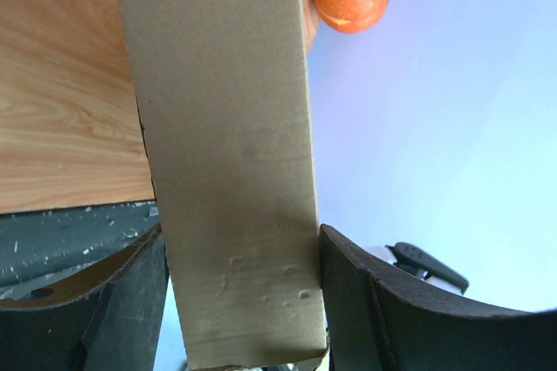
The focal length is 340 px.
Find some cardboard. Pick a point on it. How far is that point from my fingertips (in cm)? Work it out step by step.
Where the fingertips would meet: at (245, 227), depth ≈ 14.9 cm
Cardboard: at (216, 49), depth ≈ 11.1 cm
Ahead = object depth - fingertip depth = 11.1 - 14.9 = -3.8 cm
Right of the fingertips ≈ -0.9 cm
Down from the fingertips ≈ -6.4 cm
Straight-line distance = sqrt(ahead^2 + right^2 + down^2) = sqrt((-3.8)^2 + (-0.9)^2 + (-6.4)^2) = 7.5 cm
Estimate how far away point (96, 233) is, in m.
0.346
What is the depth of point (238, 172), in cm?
12.0
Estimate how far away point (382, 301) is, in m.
0.077
